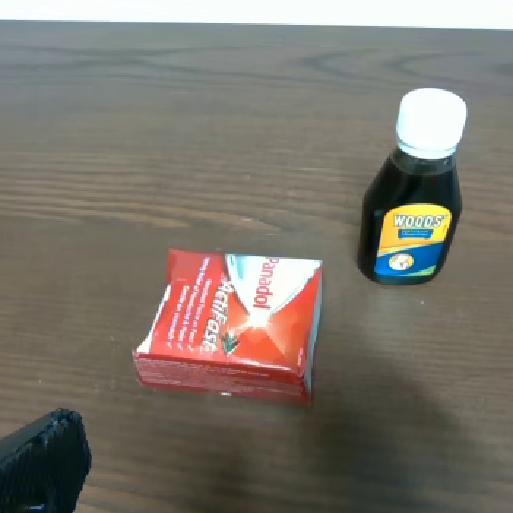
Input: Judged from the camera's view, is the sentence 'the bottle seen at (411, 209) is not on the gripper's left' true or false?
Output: True
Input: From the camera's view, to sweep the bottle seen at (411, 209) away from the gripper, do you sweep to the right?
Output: Yes
